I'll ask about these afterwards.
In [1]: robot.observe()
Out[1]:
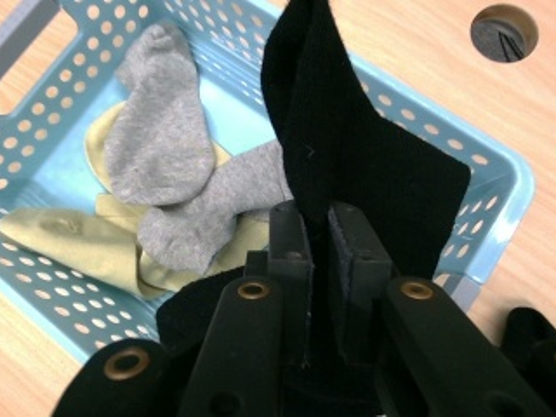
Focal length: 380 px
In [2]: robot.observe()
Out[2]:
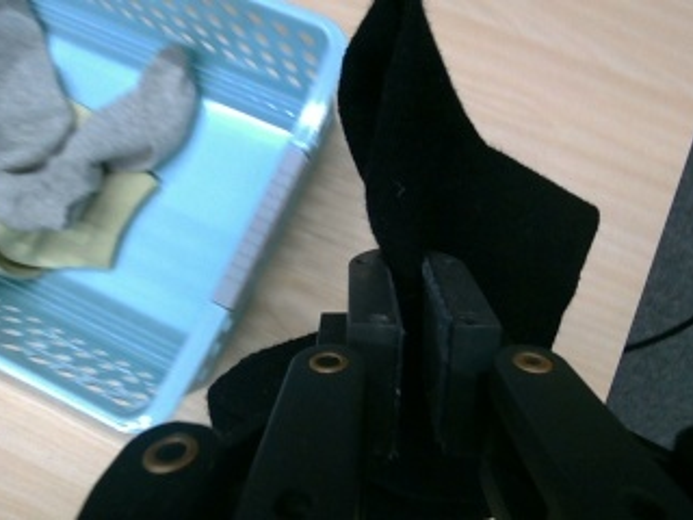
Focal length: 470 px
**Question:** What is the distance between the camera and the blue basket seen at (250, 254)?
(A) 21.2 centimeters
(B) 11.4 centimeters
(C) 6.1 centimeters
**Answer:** (A) 21.2 centimeters

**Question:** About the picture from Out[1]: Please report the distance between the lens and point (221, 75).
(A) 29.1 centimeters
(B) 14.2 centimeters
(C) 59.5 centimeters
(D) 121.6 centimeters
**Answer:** (A) 29.1 centimeters

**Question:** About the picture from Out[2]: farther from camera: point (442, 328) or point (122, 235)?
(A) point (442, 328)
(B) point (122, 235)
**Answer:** (B) point (122, 235)

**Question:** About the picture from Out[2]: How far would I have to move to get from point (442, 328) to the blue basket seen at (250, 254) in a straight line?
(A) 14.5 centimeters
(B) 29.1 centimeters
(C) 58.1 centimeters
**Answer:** (A) 14.5 centimeters

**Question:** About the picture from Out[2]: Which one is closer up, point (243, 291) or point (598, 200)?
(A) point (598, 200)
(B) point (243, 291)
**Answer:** (B) point (243, 291)

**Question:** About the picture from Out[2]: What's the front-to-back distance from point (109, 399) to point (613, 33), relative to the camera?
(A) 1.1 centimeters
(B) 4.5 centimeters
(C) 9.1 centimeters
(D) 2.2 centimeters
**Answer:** (C) 9.1 centimeters

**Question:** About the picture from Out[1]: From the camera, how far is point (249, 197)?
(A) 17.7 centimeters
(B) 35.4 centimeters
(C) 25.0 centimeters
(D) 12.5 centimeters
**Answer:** (C) 25.0 centimeters

